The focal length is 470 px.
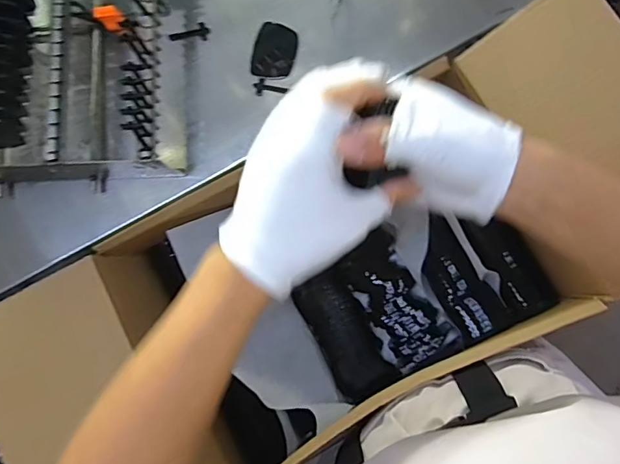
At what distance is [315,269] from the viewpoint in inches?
11.45

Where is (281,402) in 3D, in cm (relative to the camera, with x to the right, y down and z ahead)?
(-2.4, 16.0, 47.9)

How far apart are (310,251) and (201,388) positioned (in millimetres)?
96

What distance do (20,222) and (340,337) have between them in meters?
0.494

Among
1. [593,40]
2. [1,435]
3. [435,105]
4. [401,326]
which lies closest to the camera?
[435,105]

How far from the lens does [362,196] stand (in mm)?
285

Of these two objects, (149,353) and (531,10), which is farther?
(531,10)

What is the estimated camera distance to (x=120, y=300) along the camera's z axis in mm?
469

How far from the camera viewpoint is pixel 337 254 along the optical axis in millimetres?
293

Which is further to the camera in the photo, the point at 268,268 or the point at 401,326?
the point at 401,326

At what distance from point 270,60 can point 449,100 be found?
1.115 feet

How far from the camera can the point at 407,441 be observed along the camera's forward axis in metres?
0.291

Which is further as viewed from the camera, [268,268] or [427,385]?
[427,385]

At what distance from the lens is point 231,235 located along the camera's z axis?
293mm

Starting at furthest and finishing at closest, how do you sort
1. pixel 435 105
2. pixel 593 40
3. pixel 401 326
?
pixel 401 326 → pixel 593 40 → pixel 435 105

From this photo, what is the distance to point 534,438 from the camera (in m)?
0.218

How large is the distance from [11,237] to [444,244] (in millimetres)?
592

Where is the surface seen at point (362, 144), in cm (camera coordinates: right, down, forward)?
(3.0, -4.9, 25.3)

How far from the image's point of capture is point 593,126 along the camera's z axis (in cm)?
38.7

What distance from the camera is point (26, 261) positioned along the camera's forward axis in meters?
0.723

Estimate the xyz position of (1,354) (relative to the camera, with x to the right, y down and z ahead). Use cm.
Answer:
(-25.8, 10.0, 44.9)

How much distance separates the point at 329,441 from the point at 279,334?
111 mm

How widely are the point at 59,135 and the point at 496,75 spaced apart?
391 mm
